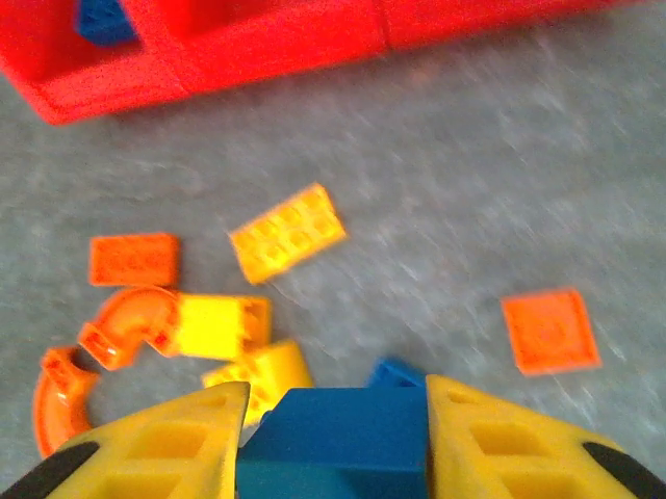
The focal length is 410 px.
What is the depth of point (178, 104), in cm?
28.0
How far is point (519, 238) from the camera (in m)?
0.20
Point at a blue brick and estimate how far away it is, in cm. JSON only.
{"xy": [333, 452], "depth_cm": 7.8}
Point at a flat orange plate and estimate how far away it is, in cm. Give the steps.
Location: (132, 259)
Opposite edges: (134, 235), (134, 285)
Apparent span = 285 − 235 = 50 px
Actual span ≈ 3.2 cm
Distance from the camera = focal length × actual span / apparent span = 410 × 3.2 / 50 = 26.2 cm
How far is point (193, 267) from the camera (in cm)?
26.1
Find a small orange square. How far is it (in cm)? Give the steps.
Location: (551, 330)
Opposite edges: (543, 292), (558, 372)
Apparent span = √((558 − 543)² + (372 − 292)²) = 81 px
Actual span ≈ 3.5 cm
Distance from the camera = focal length × actual span / apparent span = 410 × 3.5 / 81 = 17.7 cm
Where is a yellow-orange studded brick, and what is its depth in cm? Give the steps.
Location: (287, 232)
Opposite edges: (238, 261), (335, 207)
Apparent span = √((335 − 238)² + (261 − 207)²) = 111 px
Actual span ≈ 6.6 cm
Distance from the camera = focal length × actual span / apparent span = 410 × 6.6 / 111 = 24.4 cm
